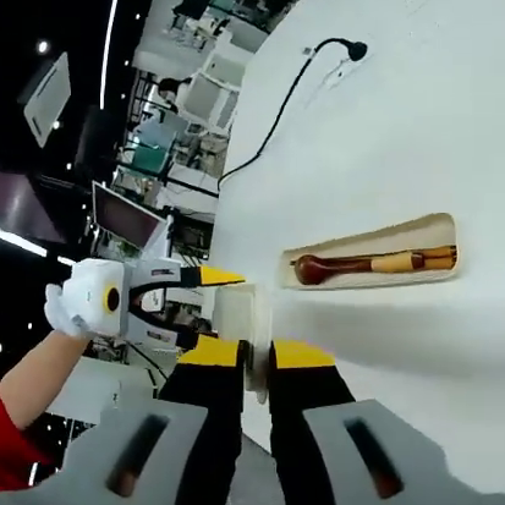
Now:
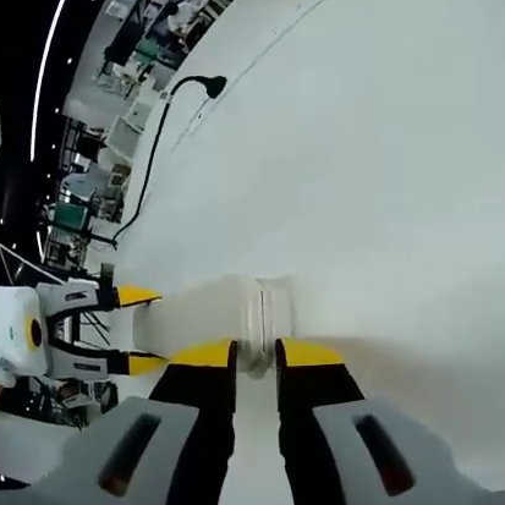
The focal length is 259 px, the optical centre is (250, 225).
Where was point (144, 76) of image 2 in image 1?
[220, 30]
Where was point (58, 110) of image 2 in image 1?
[127, 63]
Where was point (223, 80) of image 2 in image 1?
[363, 46]
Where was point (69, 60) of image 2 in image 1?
[137, 15]
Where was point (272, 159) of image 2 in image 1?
[438, 128]
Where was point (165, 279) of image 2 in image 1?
[311, 218]
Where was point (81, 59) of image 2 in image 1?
[149, 14]
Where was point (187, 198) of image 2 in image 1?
[338, 147]
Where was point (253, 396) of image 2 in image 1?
[422, 313]
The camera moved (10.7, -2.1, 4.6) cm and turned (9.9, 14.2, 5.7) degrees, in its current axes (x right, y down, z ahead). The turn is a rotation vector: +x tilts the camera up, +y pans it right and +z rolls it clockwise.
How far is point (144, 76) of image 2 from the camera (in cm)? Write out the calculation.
In image 1: (220, 30)
Lens distortion: too large to triangulate
Depth by eye: about 356.0 cm
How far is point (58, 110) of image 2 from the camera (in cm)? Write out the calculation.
In image 1: (127, 63)
Lens distortion: too large to triangulate
Depth by eye: about 441.0 cm
